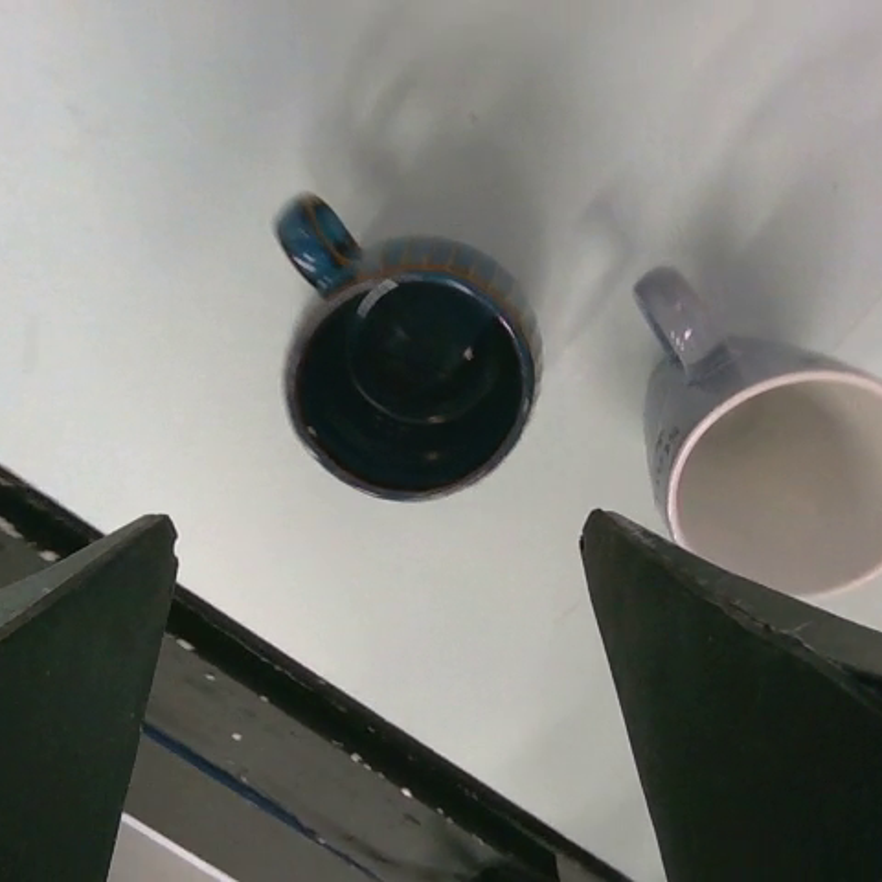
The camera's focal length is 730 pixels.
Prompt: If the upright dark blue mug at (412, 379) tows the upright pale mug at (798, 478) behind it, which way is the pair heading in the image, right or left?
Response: left

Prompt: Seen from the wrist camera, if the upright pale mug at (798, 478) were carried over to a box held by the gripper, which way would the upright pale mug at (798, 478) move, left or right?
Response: left

